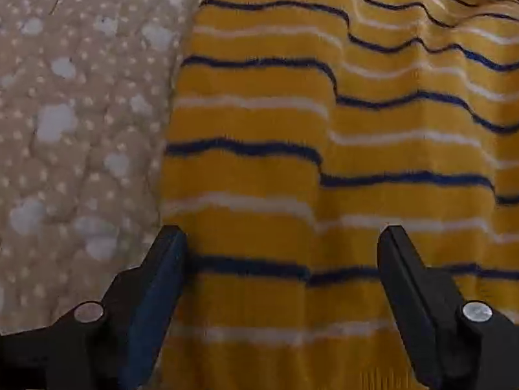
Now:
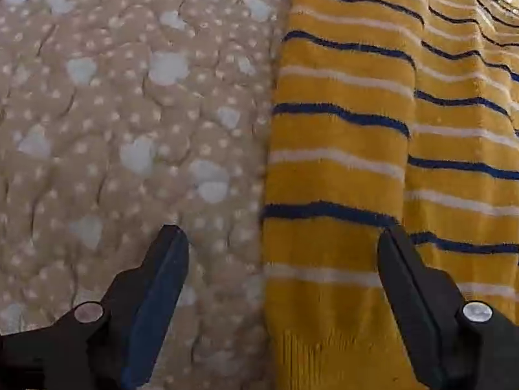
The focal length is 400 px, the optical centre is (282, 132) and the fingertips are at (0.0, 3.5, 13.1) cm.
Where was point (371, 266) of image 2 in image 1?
[270, 322]
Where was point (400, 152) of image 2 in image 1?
[306, 182]
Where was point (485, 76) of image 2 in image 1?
[429, 64]
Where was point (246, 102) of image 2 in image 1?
[139, 145]
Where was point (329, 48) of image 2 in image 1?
[226, 69]
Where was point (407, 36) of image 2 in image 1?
[322, 39]
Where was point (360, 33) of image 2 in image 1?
[264, 45]
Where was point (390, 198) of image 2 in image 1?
[291, 241]
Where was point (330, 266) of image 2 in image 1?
[221, 326]
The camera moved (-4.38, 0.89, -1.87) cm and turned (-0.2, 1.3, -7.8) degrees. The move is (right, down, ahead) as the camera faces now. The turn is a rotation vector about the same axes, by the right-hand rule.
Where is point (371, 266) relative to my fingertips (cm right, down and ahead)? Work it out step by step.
In image 1: (270, 322)
Lens distortion: noticeable, but triangulation still works here
Without the rotation = (270, 322) rotated by (0.2, -1.3, 7.8) degrees = (235, 317)
Parallax in x = 235 - 371 = -136 px
Pixels from centre = 235 - 282 = -47 px
Depth = (focal length × move right - pixels from centre × move ahead) / parallax = (400 × (-4.38) - (-47) × (-1.87)) / (-136) = (-1752 - 87.89) / (-136) = -1839.89 / (-136) = 13.5 cm
Right of the camera ≈ 3.2 cm
Down from the camera ≈ 4.8 cm
Offset = (right, down, depth) - fingertips = (3.2, 4.8, 13.5) - (0.0, 3.5, 13.1) = (3.2, 1.3, 0.4) cm
If I closed now, would that point be between the fingertips? maybe
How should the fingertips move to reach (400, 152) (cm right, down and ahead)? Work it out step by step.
In image 1: (306, 182)
Lens distortion: small
Without the rotation = (306, 182) rotated by (0.2, -1.3, 7.8) degrees = (290, 183)
Parallax in x = 290 - 400 = -110 px
Pixels from centre = 290 - 282 = 8 px
Depth = (focal length × move right - pixels from centre × move ahead) / parallax = (400 × (-4.38) - 8 × (-1.87)) / (-110) = (-1752 - (-14.96)) / (-110) = -1737.04 / (-110) = 15.8 cm
Right of the camera = (x - centre x) × depth / focal length = (400 - 282) × 15.8 / 400 = 4.7 cm
Down from the camera = (y - centre y) × depth / focal length = (152 - 132) × 15.8 / 400 = 0.8 cm
Offset = (right, down, depth) - fingertips = (4.7, 0.8, 15.8) - (0.0, 3.5, 13.1) = (4.7, -2.7, 2.7) cm
If I closed now, would that point be between the fingertips? no
